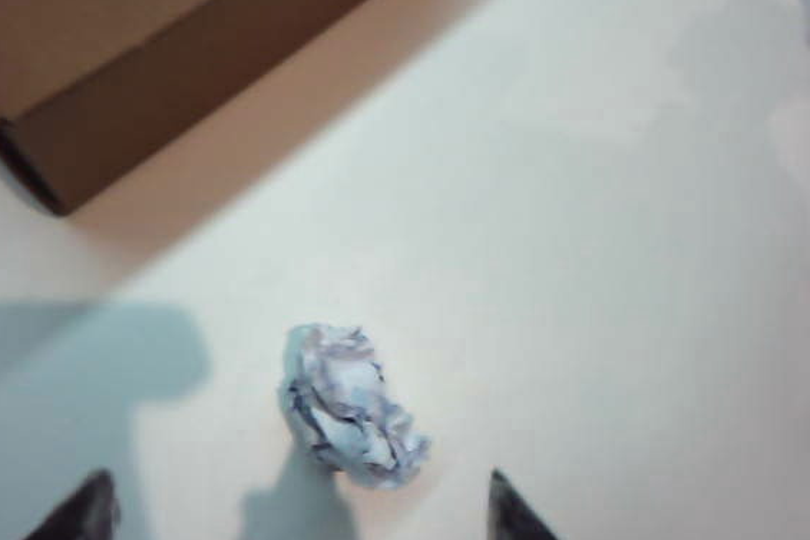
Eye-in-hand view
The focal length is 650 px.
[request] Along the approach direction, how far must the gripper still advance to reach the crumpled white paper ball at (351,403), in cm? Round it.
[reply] 7 cm.
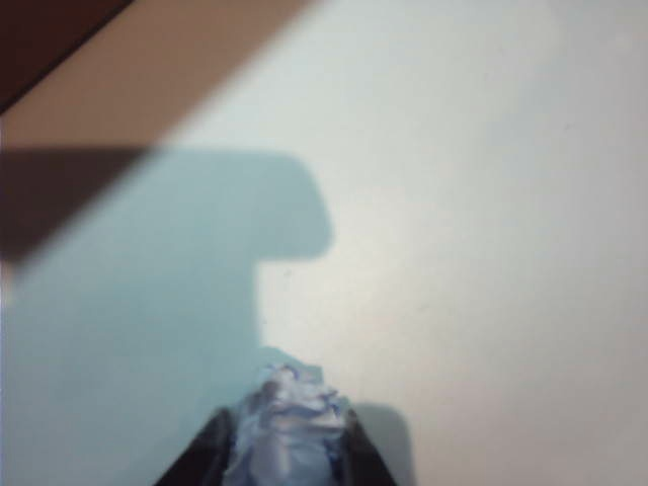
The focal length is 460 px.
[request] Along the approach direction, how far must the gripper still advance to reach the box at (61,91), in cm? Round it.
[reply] 4 cm.
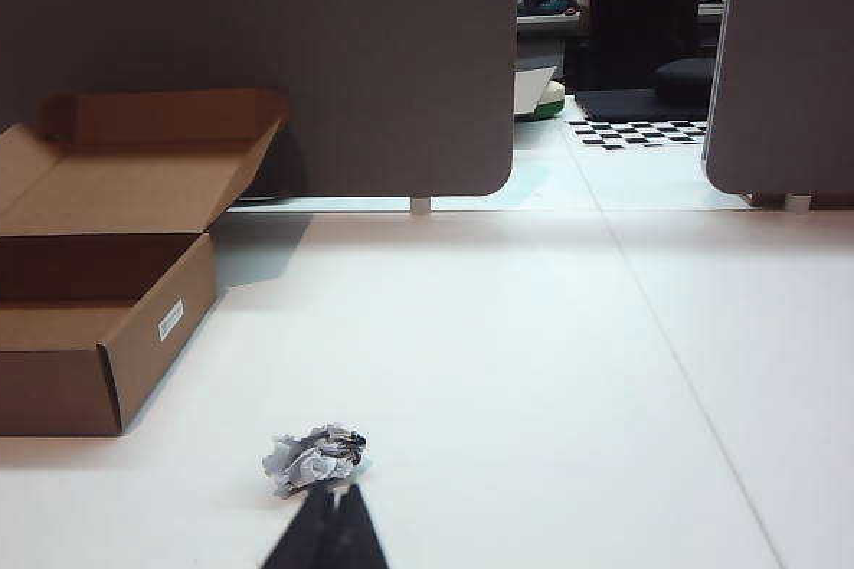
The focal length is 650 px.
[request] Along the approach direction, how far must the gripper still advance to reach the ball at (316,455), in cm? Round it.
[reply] 18 cm.
